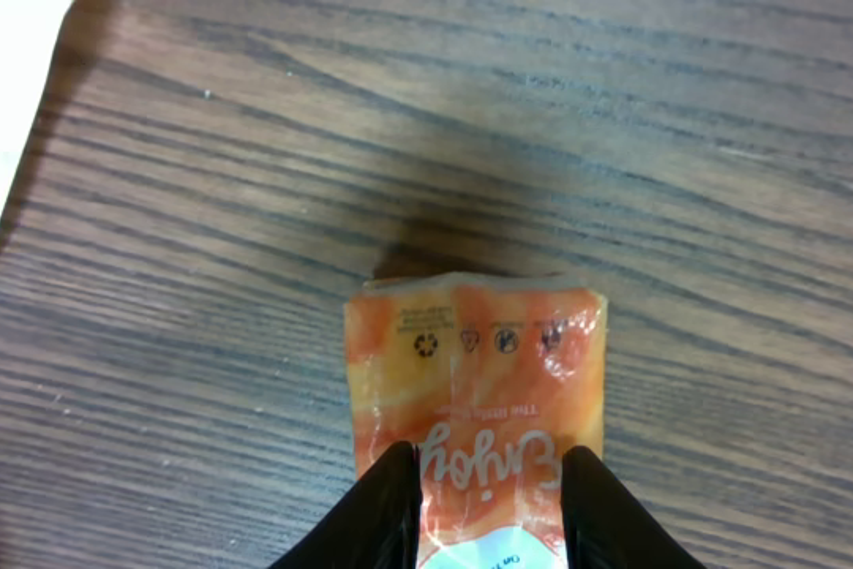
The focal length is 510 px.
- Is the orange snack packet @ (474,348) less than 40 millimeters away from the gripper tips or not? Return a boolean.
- true
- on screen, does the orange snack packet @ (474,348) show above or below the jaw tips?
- above
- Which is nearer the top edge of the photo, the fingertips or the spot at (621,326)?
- the spot at (621,326)
